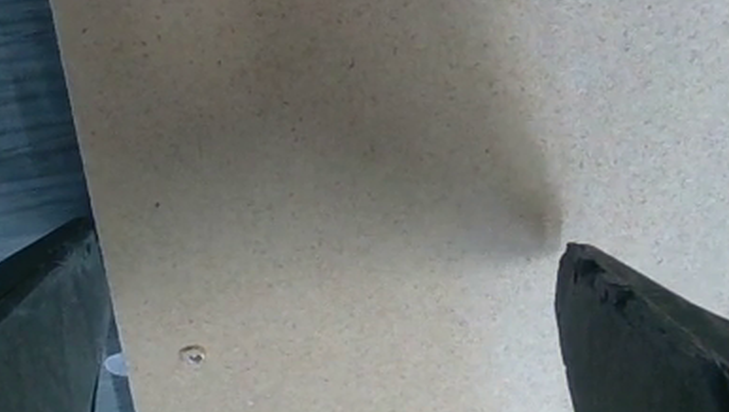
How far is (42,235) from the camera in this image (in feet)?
0.486

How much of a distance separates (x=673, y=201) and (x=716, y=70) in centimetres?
2.6

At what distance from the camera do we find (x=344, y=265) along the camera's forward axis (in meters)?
0.152

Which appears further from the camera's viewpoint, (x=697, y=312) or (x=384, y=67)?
(x=384, y=67)

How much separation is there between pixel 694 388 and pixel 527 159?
0.061 m

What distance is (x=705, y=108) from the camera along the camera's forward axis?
0.475 feet

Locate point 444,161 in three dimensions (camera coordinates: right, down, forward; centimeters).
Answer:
(1.4, -0.8, 14.2)

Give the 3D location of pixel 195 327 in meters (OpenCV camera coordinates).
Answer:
(-0.032, 0.023, 0.156)

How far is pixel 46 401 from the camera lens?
11.0cm

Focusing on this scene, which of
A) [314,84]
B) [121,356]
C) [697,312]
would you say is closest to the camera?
[697,312]

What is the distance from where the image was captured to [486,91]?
0.136 meters

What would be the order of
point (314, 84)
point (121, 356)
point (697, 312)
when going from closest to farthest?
point (697, 312)
point (314, 84)
point (121, 356)

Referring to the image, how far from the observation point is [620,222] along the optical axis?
0.155 meters

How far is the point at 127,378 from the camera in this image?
0.549 feet

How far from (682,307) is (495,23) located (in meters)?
0.052

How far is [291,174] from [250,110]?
0.014 metres

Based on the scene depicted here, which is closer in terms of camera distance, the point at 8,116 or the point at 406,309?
the point at 8,116

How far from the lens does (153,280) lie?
0.482 feet

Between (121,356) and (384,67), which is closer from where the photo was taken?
(384,67)

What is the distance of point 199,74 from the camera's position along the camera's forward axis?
126mm

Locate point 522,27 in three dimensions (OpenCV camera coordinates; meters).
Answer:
(0.026, -0.029, 0.131)

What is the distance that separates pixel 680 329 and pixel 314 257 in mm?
70

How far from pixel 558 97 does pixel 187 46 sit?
6.2 cm
